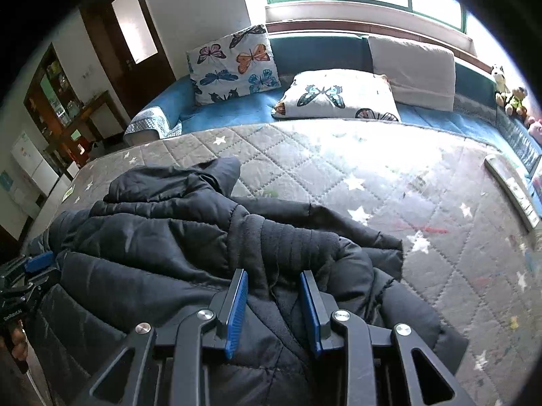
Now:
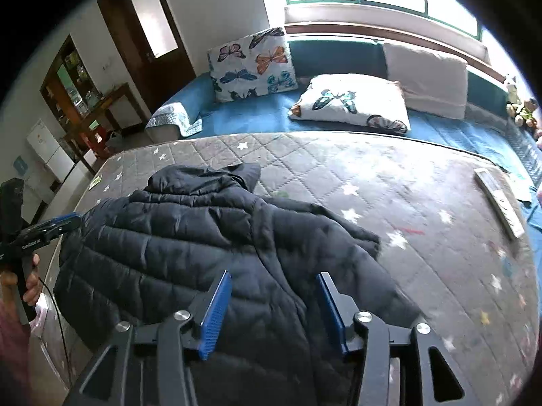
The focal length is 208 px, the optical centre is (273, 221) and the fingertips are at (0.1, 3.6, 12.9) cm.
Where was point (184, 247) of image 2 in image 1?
[136, 275]
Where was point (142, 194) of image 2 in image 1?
[99, 204]
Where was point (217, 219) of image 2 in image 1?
[179, 237]
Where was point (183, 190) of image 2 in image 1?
[140, 196]
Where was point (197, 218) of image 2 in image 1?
[154, 235]
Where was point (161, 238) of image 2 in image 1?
[109, 261]
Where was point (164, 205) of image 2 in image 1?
[116, 216]
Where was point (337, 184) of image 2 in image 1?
[338, 177]
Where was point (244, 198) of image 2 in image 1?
[216, 206]
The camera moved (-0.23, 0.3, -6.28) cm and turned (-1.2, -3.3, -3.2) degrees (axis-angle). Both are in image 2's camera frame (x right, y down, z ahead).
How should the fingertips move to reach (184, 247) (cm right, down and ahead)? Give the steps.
In image 1: (136, 275)
Lens distortion: too large to triangulate
Depth ≈ 17.1 cm
Right of the camera ≈ -7.8 cm
Down from the camera ≈ 2.2 cm
From the fingertips = (right, down, depth) − fingertips = (-7.8, 2.2, 17.1) − (0.1, 3.6, 12.9) = (-7.9, -1.4, 4.2) cm
Would the fingertips close on that exact spot? no
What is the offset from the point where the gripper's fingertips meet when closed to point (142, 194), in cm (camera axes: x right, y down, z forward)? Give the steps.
In image 1: (99, 204)
Lens distortion: too large to triangulate
Depth ≈ 23.1 cm
Right of the camera ≈ -17.1 cm
Down from the camera ≈ -3.6 cm
From the fingertips = (right, down, depth) − fingertips = (-17.1, -3.6, 23.1) − (0.1, 3.6, 12.9) = (-17.2, -7.2, 10.2) cm
Would the fingertips close on that exact spot? no
